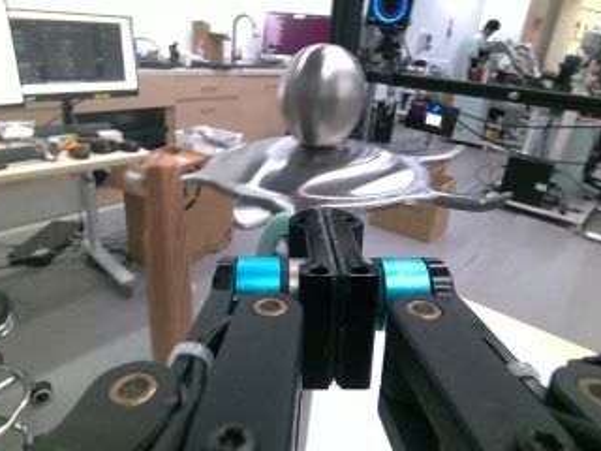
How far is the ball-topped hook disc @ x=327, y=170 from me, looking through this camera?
Looks like 0.14 m.

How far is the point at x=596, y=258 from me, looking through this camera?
Looks like 2.48 m.

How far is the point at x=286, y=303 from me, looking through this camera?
Looks like 0.07 m.

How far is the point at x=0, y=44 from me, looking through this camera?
Looks like 1.36 m.

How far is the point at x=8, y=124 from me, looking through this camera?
Looks like 1.59 m.

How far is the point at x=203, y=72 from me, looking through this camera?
Looks like 2.83 m.

